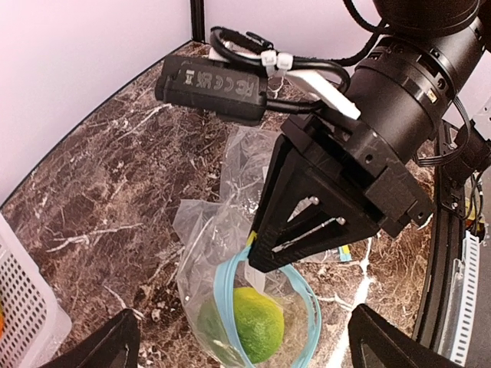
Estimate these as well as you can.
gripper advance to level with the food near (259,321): 6.4 cm.
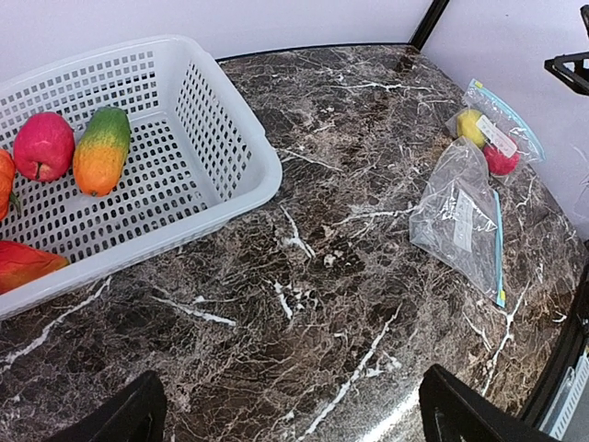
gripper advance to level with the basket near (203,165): 27.1 cm.
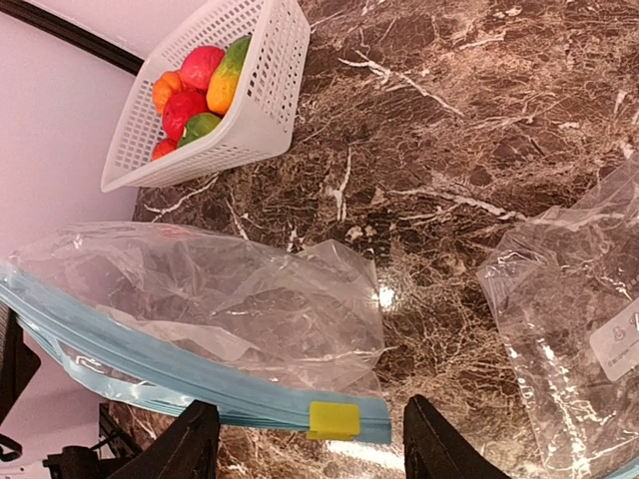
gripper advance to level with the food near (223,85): 36.5 cm.
